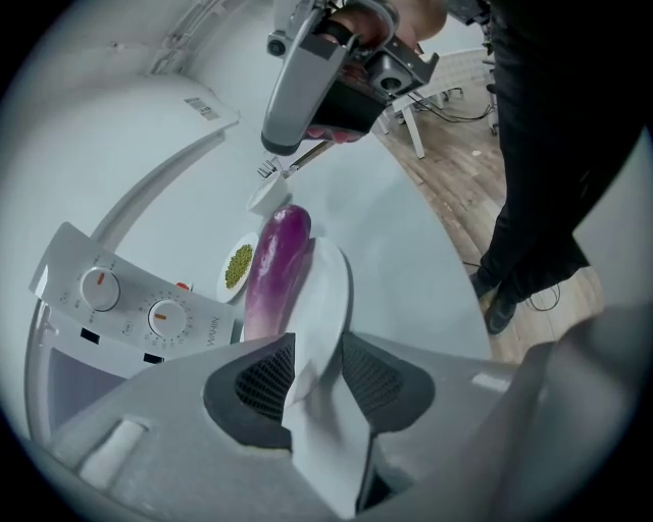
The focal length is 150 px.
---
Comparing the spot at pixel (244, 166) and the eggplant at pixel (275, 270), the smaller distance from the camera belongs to the eggplant at pixel (275, 270).
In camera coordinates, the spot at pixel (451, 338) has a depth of 7 centimetres.
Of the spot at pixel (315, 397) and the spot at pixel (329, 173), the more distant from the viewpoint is the spot at pixel (329, 173).
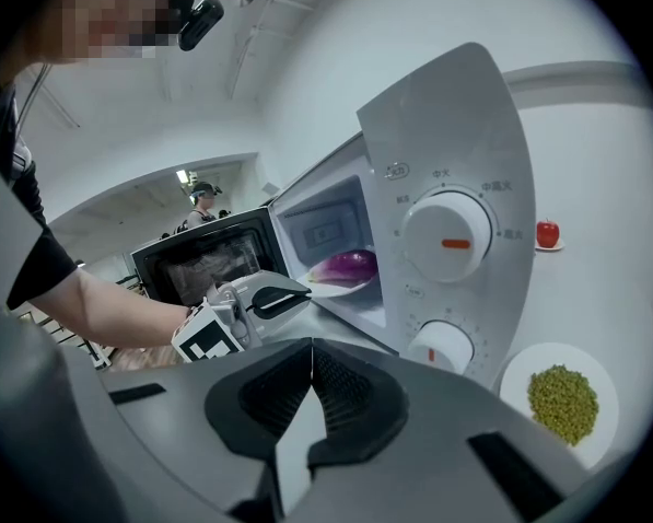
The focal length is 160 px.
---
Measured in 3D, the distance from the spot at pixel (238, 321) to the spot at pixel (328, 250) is 35 centimetres.
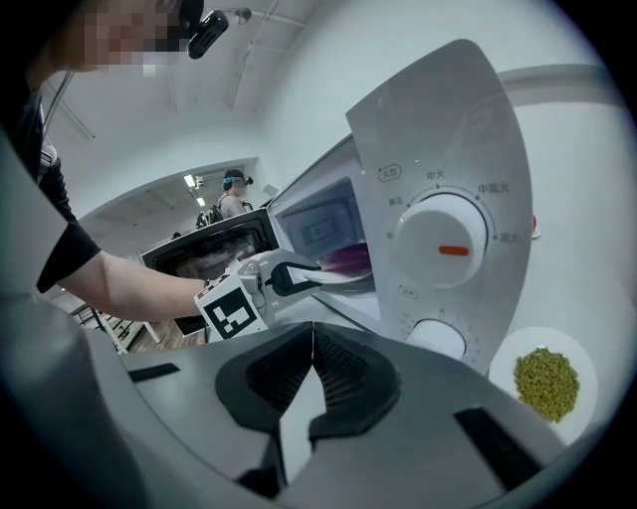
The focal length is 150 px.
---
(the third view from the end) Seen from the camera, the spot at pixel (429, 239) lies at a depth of 11 centimetres.
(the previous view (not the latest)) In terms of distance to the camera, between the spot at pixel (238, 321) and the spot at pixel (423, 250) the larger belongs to the spot at pixel (238, 321).
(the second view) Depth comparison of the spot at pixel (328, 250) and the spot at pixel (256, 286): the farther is the spot at pixel (328, 250).
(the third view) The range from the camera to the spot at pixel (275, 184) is 232 centimetres.
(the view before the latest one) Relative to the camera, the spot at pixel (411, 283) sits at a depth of 10 centimetres.
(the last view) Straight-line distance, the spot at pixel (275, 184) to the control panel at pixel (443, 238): 263 centimetres.
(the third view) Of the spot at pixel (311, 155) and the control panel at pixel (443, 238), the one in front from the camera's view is the control panel at pixel (443, 238).
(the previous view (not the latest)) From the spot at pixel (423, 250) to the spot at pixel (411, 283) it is 4 centimetres.
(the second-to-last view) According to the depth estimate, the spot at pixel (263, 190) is 247 centimetres from the camera.
